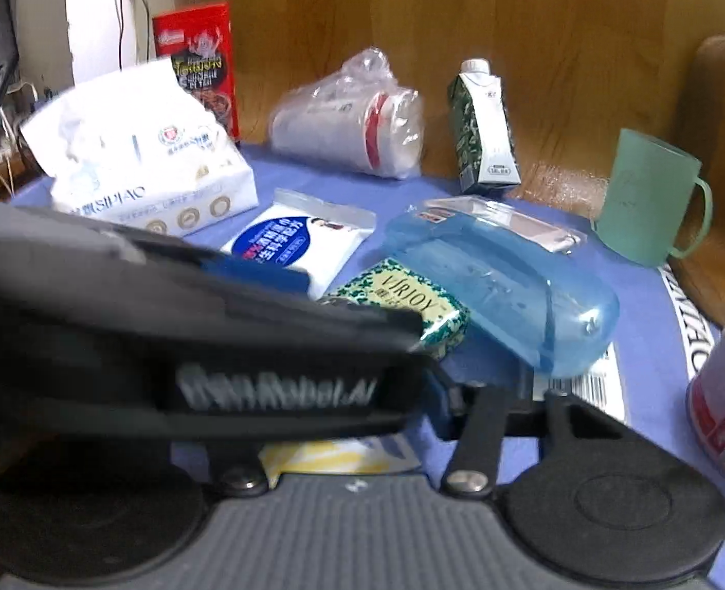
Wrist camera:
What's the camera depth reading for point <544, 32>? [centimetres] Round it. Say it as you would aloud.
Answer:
Twenty-nine centimetres
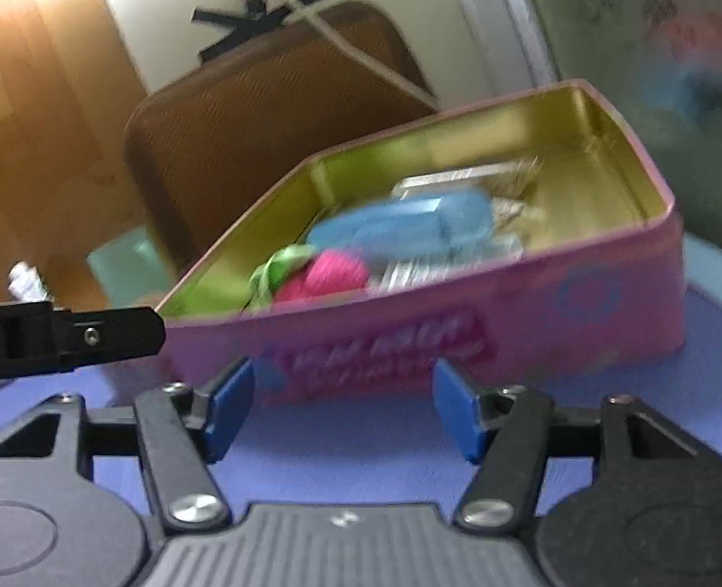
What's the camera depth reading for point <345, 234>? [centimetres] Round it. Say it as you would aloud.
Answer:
Thirty-three centimetres
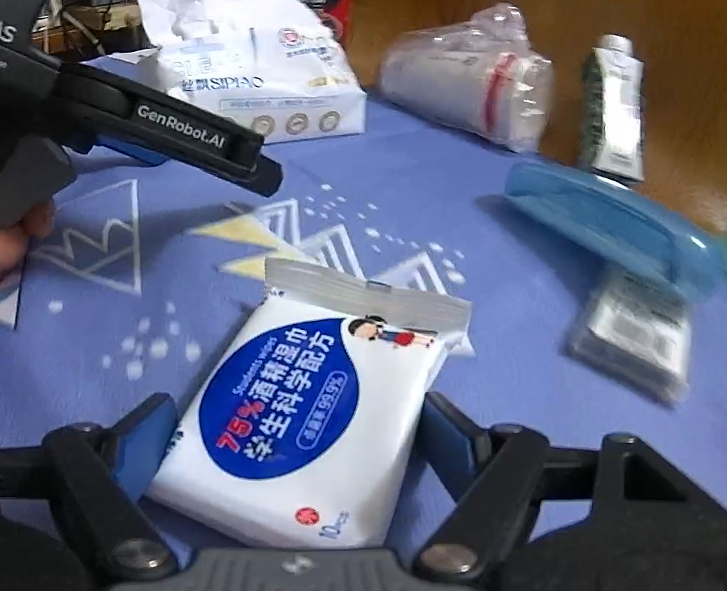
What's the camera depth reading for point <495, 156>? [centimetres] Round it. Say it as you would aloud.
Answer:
Forty-one centimetres
